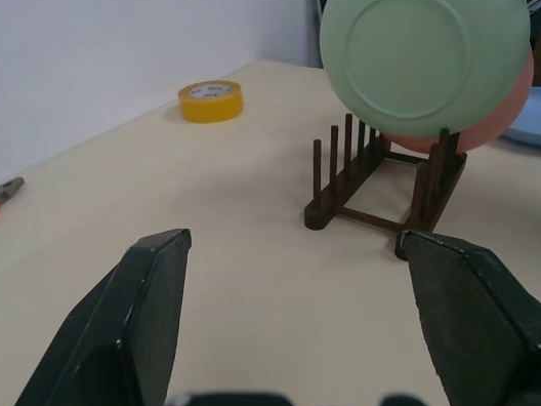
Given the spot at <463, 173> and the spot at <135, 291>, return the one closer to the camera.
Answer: spot at <135, 291>
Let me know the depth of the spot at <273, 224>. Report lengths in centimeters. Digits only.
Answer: 41.3
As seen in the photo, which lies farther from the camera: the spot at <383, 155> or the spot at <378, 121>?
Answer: spot at <383, 155>
